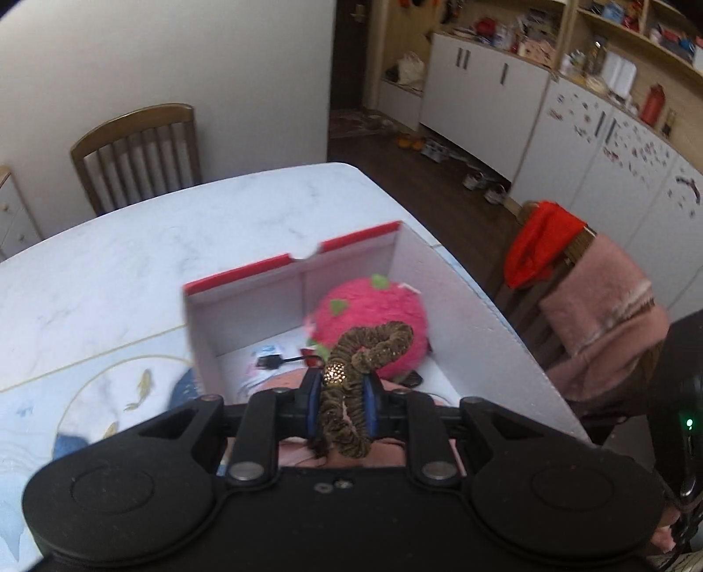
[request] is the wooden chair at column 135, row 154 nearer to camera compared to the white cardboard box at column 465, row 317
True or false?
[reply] False.
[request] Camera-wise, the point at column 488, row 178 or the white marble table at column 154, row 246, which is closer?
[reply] white marble table at column 154, row 246
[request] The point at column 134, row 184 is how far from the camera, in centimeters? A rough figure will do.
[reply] 89
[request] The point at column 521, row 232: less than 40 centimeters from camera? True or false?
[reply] False.
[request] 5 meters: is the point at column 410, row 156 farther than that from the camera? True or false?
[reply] False.
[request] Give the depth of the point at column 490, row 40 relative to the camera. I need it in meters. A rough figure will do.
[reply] 1.51
